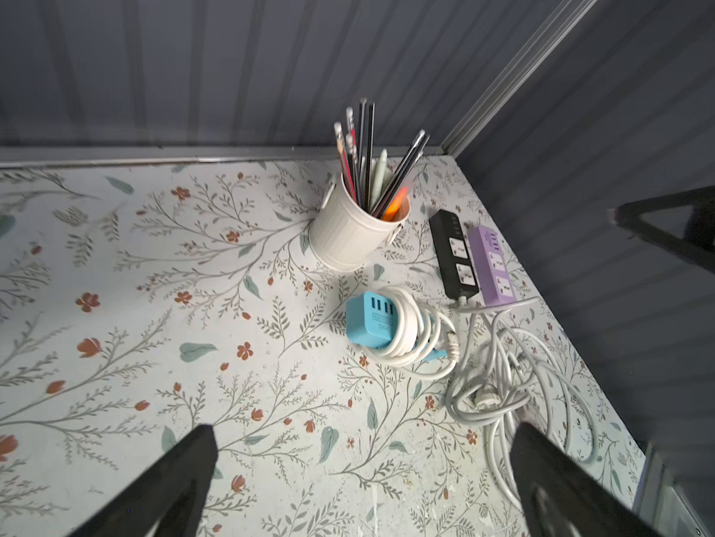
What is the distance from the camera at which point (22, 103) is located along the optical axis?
0.961 feet

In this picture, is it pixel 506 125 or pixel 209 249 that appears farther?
pixel 506 125

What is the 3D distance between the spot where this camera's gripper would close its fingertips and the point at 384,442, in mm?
284

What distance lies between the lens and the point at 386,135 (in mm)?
617

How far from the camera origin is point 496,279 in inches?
21.12

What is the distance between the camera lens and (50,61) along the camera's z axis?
0.910ft

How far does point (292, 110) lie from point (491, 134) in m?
0.479

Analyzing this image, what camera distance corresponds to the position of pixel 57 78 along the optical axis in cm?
29.0

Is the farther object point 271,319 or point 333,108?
point 333,108

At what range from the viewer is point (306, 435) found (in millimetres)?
309

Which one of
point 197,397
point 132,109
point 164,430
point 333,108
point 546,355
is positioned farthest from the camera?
point 546,355

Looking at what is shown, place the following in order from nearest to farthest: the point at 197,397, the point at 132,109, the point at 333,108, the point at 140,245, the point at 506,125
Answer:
the point at 197,397
the point at 140,245
the point at 132,109
the point at 333,108
the point at 506,125

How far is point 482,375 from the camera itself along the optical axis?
1.511ft

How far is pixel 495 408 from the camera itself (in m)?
0.406

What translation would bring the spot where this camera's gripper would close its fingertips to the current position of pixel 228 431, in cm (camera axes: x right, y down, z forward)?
(-12.1, 9.0, 18.5)

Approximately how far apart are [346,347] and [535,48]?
63.4 cm

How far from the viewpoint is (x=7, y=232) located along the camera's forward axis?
0.881ft

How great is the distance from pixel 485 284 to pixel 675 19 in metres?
0.468

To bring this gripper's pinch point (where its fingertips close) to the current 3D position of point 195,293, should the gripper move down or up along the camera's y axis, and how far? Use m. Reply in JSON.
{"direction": "up", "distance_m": 0.026}

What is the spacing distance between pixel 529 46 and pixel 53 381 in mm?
816

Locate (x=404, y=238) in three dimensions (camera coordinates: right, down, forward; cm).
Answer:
(8.1, -4.9, 51.5)

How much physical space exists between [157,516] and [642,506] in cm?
74.8

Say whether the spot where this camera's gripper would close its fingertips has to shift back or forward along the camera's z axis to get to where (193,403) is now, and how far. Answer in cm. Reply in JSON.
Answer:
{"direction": "forward", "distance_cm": 18.2}

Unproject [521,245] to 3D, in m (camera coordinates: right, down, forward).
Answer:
(0.384, -0.052, 0.694)

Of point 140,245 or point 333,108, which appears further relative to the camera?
point 333,108

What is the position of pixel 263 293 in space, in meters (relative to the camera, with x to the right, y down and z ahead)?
(-0.109, 0.027, 0.354)

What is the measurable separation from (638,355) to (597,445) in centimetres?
19.4
